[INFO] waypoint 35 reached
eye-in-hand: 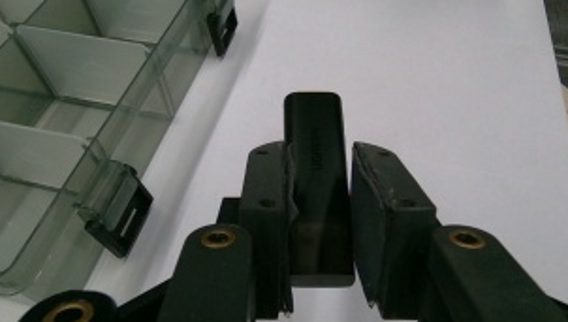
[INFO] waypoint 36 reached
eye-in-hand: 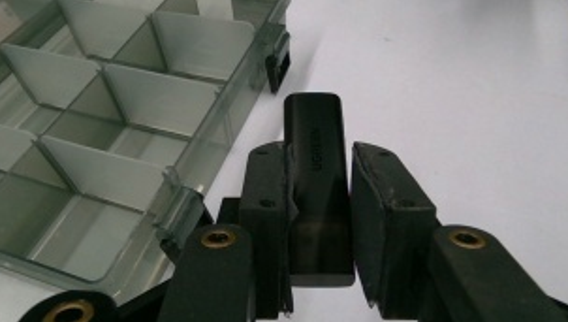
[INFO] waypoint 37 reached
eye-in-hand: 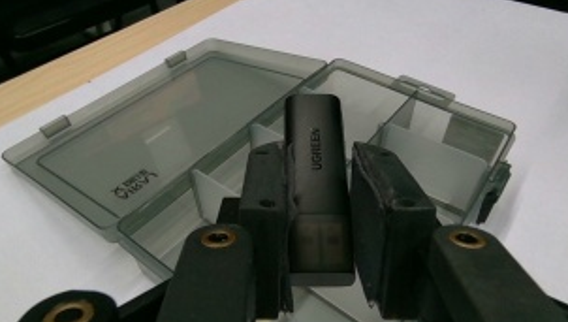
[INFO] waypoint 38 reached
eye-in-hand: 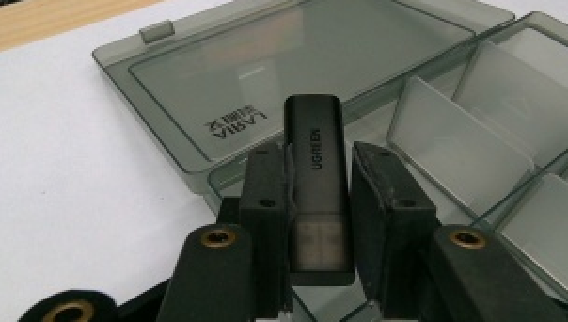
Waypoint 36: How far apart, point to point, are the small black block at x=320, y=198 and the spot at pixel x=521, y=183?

Around 15cm

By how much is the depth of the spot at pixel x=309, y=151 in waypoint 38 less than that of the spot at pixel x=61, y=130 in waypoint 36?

7cm

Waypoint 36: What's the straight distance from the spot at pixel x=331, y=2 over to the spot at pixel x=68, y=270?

Around 25cm

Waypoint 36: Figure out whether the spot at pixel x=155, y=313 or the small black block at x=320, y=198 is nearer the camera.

The spot at pixel x=155, y=313

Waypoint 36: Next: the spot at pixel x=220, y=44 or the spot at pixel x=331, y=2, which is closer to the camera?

The spot at pixel x=220, y=44

